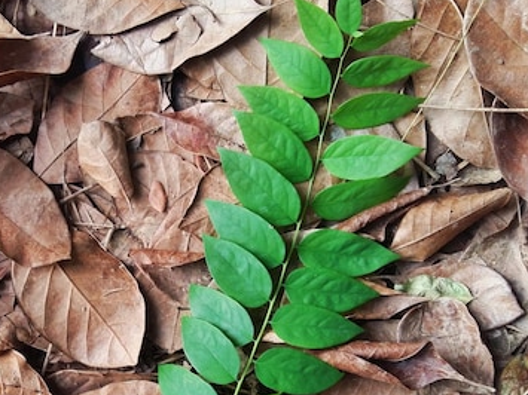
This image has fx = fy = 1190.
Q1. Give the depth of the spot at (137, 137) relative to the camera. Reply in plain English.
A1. From the lens, the spot at (137, 137) is about 54.6 cm away.

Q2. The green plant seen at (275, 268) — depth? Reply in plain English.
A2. The estimated depth of the green plant seen at (275, 268) from the camera is 53.2 cm.

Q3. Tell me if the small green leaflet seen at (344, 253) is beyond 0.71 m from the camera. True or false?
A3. False

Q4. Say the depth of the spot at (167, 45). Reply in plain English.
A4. In camera coordinates, the spot at (167, 45) has a depth of 54.4 cm.

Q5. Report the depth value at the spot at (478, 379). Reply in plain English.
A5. The distance from the camera to the spot at (478, 379) is 51.7 cm.

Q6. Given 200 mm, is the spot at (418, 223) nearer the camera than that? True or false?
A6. False

